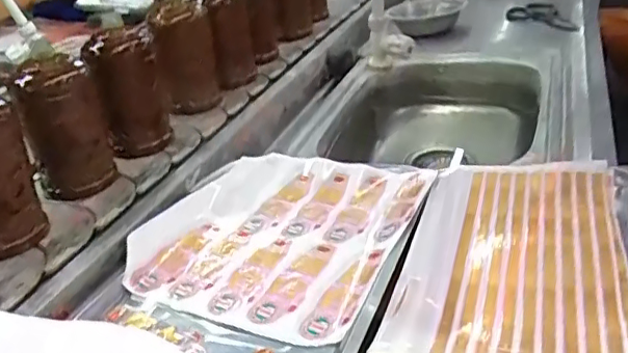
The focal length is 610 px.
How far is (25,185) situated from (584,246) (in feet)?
1.80

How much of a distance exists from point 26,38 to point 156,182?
0.83 m

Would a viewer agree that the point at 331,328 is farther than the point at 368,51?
No

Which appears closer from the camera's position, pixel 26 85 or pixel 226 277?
pixel 226 277

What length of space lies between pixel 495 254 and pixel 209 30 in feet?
1.94

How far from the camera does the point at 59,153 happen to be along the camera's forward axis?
71.5cm

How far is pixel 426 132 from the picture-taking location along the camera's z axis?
101.3 cm

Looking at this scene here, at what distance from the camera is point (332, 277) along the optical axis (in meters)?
0.56

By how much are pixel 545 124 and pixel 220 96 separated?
496mm

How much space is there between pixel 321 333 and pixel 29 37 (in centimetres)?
115.8

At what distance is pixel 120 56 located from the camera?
766 millimetres

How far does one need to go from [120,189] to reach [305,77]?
1.482 feet

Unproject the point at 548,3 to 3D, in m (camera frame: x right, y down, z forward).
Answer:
(0.545, -0.402, 1.405)

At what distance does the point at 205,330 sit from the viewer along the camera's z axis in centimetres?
52.3

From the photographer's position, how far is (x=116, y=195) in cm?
71.4

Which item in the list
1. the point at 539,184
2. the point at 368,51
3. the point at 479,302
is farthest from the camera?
the point at 368,51

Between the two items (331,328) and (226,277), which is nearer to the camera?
(331,328)

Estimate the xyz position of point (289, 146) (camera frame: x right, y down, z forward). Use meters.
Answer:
(-0.042, -0.051, 1.052)

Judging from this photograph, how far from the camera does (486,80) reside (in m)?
1.14

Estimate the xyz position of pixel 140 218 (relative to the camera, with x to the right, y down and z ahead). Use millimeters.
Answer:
(-182, 44, 643)

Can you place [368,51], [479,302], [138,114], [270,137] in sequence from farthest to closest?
[368,51], [270,137], [138,114], [479,302]

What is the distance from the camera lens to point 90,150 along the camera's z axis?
730 mm

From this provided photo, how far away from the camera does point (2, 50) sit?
146.6 cm
